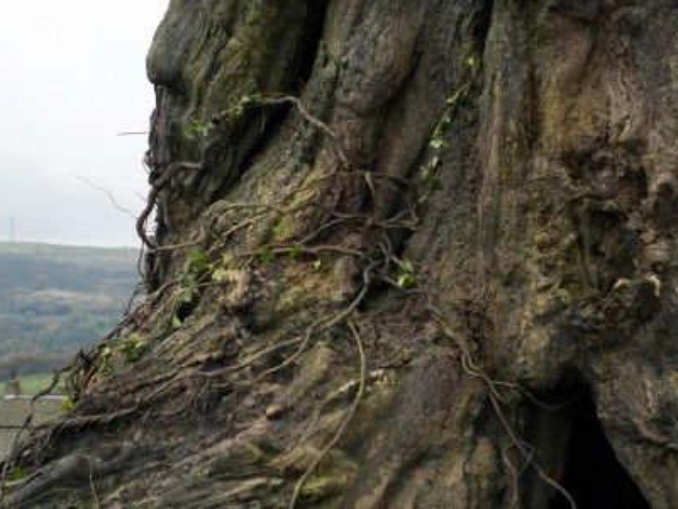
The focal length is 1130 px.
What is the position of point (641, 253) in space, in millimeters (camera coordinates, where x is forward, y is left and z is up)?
(7850, -2046, 6)

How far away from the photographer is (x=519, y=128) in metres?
8.15

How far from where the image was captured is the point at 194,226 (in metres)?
10.9

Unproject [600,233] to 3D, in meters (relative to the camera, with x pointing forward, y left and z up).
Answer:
(8.07, -1.83, 0.15)

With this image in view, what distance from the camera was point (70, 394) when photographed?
10.6 m

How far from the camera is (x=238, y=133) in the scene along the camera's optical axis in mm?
10741

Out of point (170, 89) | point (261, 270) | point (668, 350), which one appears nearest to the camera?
point (668, 350)

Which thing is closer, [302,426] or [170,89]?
[302,426]

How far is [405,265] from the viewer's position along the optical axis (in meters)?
8.82

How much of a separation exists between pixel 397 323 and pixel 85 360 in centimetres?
311

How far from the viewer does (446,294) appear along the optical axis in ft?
28.9

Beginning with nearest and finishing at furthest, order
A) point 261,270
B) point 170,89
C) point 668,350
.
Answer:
point 668,350 < point 261,270 < point 170,89

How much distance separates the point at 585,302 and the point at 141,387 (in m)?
3.39

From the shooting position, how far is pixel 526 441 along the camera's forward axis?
861 cm

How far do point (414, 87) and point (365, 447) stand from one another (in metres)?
3.08

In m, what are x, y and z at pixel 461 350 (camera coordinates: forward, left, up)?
(8.40, -0.90, -0.70)

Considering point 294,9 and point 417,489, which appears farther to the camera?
point 294,9

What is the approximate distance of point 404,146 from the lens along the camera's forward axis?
9.44 meters

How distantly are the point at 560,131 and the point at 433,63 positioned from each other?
166cm

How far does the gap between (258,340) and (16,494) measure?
2156 mm

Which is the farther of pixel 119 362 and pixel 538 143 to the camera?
pixel 119 362

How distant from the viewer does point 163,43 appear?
10996mm

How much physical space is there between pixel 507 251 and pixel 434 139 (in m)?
1.27
